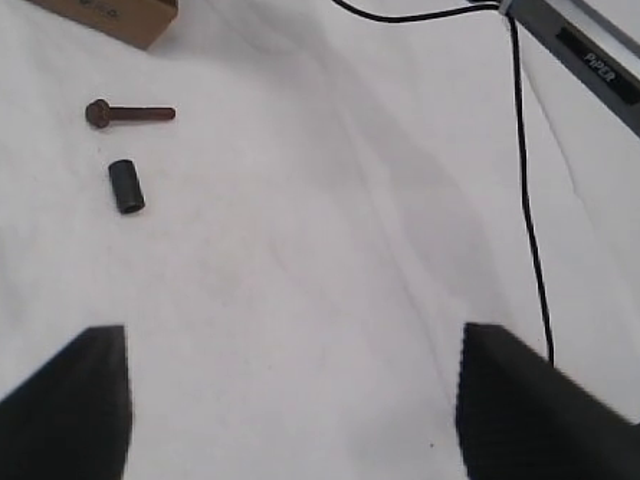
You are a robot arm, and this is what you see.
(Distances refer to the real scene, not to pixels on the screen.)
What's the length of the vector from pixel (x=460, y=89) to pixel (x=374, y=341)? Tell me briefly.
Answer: Estimated: 38.9 centimetres.
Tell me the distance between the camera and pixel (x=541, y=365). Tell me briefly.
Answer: 10.3 centimetres from the camera.
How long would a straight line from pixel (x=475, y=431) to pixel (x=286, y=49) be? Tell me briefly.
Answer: Best guess: 59.4 centimetres.
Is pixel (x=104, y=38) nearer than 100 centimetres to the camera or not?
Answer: yes
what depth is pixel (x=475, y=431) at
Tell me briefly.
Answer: It's roughly 11.4 centimetres from the lens.
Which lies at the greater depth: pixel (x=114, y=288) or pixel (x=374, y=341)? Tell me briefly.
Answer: Pixel (x=374, y=341) lies farther out.
